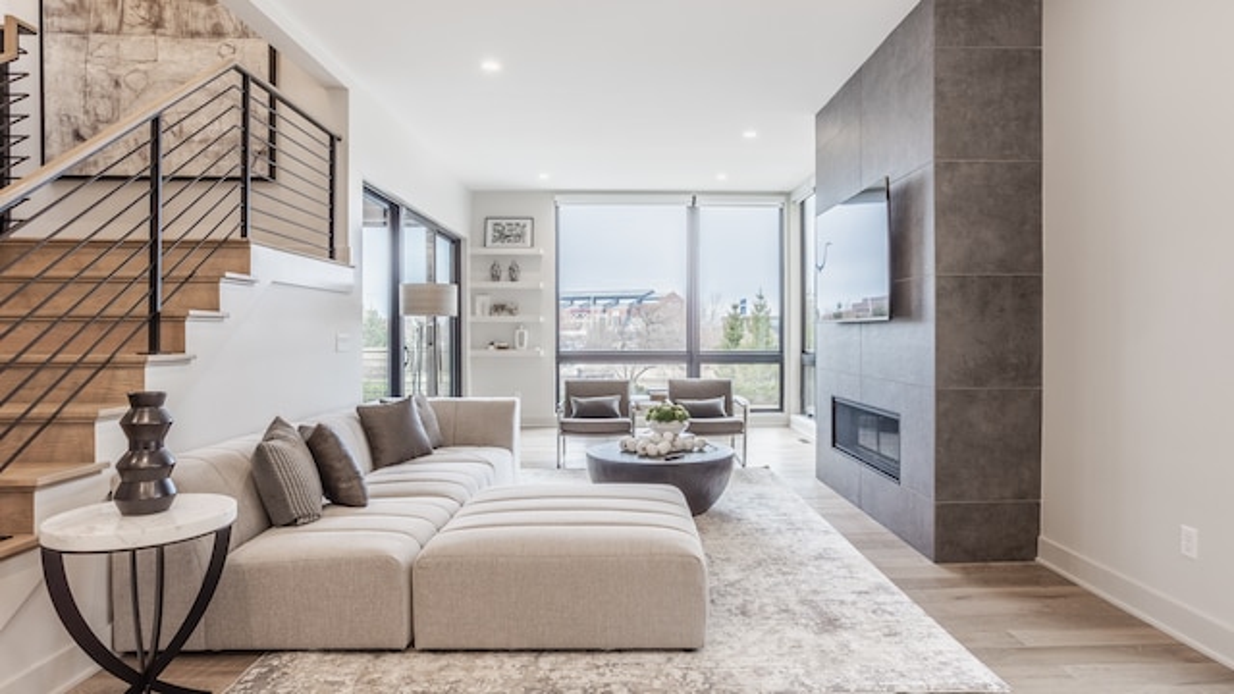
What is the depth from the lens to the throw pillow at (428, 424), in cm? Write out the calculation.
Opposite edges: (419, 394), (439, 448)
True size parallel to the image plane ≈ 37.7 cm
Apparent size = √((439 - 419)² + (448 - 394)²) = 58 px
Focal length ≈ 690 px
Distance = focal length · true size / apparent size = 690 · 37.7 / 58 = 448.5 cm
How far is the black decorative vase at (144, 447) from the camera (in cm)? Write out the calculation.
Opposite edges: (145, 391), (144, 515)
True size parallel to the image plane ≈ 37.4 cm
Apparent size = √((145 - 144)² + (515 - 391)²) = 124 px
Distance = focal length · true size / apparent size = 690 · 37.4 / 124 = 208.1 cm
